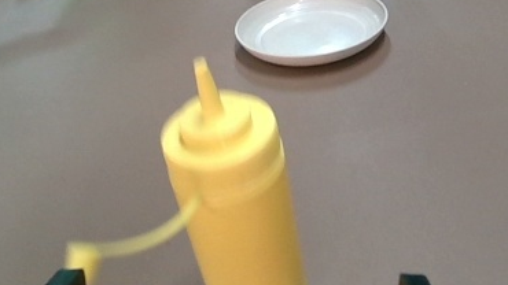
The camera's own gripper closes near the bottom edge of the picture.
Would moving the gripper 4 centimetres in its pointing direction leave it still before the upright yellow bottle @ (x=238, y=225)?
yes
